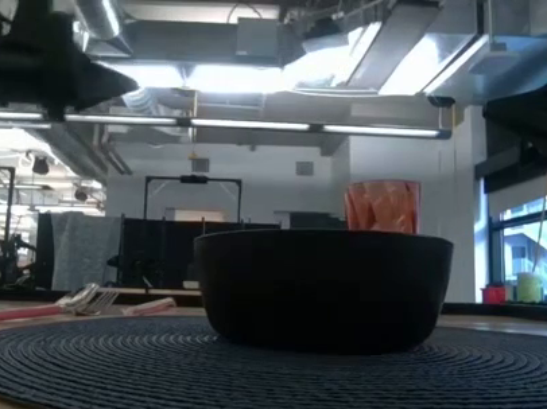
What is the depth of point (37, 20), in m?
0.438
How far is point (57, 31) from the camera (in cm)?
38.3
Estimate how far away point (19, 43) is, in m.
0.430
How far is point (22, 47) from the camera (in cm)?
43.9
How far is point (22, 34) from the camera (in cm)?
43.0
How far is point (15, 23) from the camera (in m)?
0.433
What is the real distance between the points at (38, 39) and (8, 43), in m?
0.029
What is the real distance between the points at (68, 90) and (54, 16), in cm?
6.2
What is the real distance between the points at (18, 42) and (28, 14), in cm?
3.2
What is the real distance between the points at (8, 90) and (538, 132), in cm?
50.0
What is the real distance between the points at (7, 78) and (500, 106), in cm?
45.8
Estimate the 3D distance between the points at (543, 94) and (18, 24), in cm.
48.7
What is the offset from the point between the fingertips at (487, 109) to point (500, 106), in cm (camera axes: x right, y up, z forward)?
0.6, 0.0, -0.9
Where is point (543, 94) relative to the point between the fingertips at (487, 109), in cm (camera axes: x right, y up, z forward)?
3.6, 0.7, -2.0
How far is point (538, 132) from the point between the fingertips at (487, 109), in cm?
5.0
